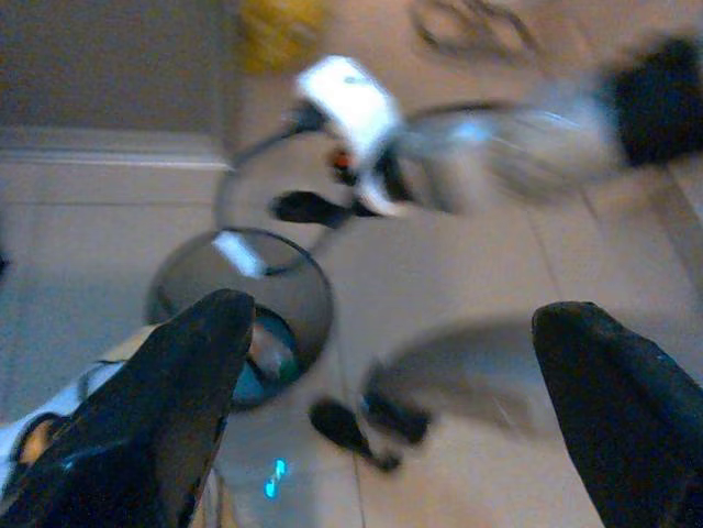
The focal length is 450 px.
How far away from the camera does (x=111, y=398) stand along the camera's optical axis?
0.206ft

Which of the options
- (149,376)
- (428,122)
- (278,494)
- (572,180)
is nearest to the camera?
(149,376)

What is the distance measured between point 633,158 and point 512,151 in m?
0.059

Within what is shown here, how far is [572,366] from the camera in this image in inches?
3.42

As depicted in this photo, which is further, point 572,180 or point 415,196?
point 415,196

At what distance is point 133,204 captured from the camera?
89.0 cm

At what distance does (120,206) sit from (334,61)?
72.5 centimetres

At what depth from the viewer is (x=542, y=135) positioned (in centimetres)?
24.2

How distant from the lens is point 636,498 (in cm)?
6.9

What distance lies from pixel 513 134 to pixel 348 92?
0.119 metres

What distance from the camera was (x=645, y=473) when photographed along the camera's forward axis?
6.7 centimetres

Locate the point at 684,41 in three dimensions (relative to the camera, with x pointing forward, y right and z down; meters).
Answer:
(0.208, 0.153, -0.104)

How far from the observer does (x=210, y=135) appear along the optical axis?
983 mm

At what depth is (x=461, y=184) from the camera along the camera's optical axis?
274mm

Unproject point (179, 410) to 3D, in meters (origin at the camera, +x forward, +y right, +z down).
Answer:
(0.066, -0.026, 0.021)

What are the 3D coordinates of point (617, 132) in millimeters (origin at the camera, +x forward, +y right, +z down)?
(223, 131, -67)

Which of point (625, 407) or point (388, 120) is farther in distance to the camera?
point (388, 120)

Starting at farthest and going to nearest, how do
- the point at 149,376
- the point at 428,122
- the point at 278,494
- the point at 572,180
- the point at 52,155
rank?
the point at 52,155, the point at 278,494, the point at 428,122, the point at 572,180, the point at 149,376

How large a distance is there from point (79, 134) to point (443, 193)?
0.914 meters

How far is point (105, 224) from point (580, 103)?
876 mm

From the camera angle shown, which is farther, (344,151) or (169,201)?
(169,201)

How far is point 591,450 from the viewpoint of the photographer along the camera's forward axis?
81mm

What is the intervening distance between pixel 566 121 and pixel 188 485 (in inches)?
9.46
